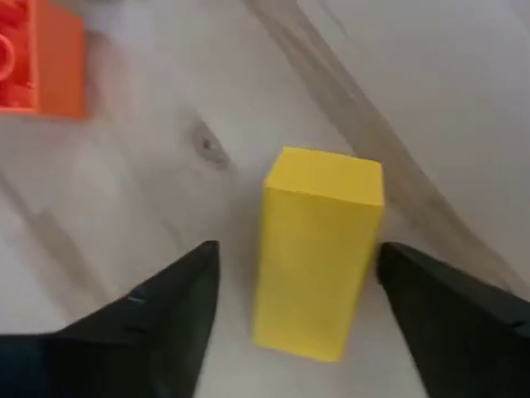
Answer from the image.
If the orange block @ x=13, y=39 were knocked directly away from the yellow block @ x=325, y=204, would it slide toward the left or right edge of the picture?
Left
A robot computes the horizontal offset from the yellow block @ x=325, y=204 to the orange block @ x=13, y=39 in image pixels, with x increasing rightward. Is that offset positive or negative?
Negative
